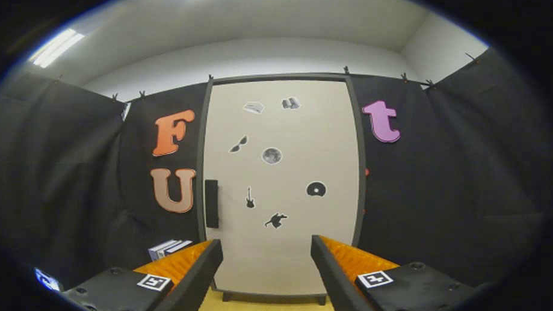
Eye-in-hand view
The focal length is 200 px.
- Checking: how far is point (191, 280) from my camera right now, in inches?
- 3.0 in
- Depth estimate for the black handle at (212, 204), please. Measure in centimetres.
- 42.8 cm
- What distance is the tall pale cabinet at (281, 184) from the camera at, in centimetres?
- 44.0 cm
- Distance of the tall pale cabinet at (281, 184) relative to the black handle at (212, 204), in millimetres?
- 170 mm
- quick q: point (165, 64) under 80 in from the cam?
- yes
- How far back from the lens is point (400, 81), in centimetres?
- 87.0 cm
